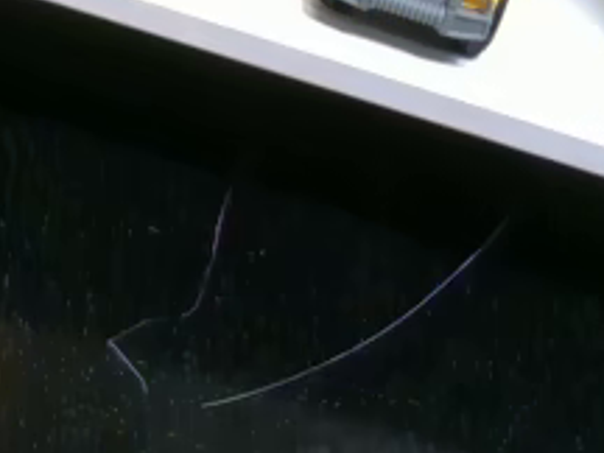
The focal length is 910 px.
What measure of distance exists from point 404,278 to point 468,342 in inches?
1.46

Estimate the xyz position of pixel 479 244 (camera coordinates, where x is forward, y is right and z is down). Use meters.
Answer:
(0.394, 0.077, 0.008)

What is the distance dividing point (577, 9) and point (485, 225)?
101mm

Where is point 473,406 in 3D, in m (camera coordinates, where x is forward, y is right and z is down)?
(0.319, 0.060, 0.062)

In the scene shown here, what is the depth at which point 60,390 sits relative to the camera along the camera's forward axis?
28.4 centimetres

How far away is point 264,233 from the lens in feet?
1.20

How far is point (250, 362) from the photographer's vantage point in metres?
0.31

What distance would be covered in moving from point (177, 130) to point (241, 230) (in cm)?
6.8

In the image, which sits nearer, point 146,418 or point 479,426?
point 146,418

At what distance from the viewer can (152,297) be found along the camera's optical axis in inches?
12.72

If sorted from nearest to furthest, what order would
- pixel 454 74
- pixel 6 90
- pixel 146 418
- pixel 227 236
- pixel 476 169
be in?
pixel 146 418, pixel 454 74, pixel 227 236, pixel 6 90, pixel 476 169

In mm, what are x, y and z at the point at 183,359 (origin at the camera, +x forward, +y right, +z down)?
(306, -39, 44)

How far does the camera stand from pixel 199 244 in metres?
0.35

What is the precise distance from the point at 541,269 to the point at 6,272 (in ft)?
0.71

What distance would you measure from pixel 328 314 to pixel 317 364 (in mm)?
26

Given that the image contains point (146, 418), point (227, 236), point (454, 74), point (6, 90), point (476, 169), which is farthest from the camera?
point (476, 169)

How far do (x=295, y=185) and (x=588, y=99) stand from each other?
132 mm

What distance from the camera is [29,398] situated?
0.28 meters

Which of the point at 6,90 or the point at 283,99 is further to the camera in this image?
the point at 283,99

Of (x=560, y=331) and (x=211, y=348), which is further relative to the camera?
(x=560, y=331)

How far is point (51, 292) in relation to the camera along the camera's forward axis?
315 millimetres

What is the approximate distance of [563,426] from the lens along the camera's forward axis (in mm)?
322

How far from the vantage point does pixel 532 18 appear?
359mm
